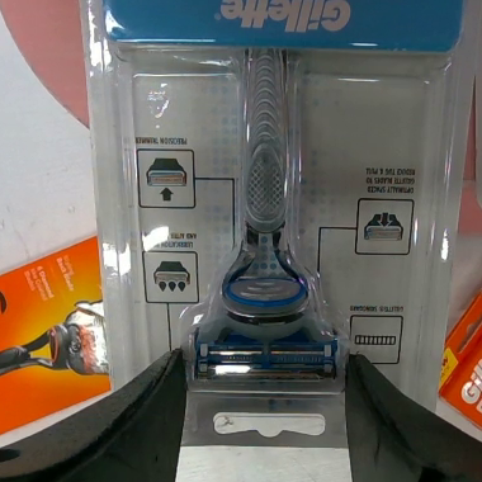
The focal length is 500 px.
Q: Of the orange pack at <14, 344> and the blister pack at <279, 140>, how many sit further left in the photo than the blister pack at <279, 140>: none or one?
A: one
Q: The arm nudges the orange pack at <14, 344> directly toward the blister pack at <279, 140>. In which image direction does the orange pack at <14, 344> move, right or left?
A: right
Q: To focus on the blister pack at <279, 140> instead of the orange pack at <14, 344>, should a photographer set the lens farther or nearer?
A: nearer
